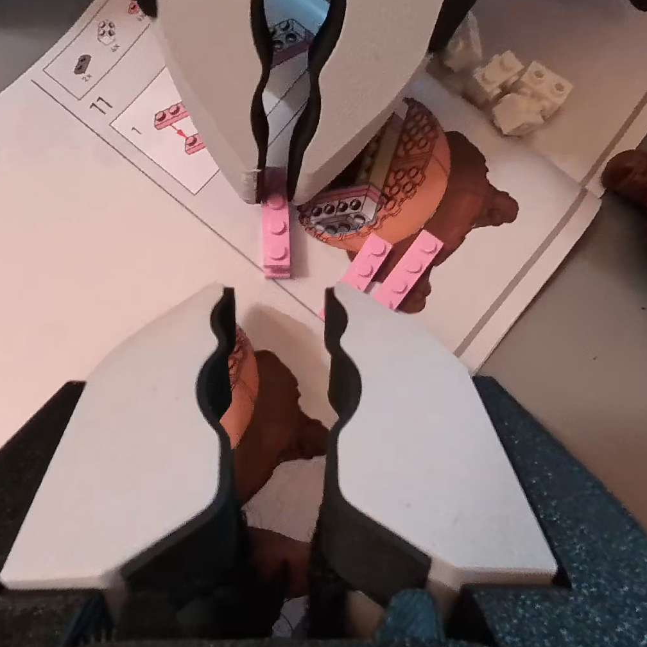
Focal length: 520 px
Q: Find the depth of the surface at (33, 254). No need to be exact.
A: Its depth is about 15 cm.
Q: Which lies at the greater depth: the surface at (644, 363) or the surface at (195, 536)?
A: The surface at (644, 363) is the more distant one.
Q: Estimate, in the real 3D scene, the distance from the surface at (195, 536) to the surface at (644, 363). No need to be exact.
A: Approximately 16 cm.
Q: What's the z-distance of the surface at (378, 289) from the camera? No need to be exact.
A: 17 cm from the camera.
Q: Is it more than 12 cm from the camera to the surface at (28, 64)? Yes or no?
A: Yes
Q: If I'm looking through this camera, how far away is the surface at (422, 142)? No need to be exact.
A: I'd estimate 17 cm.
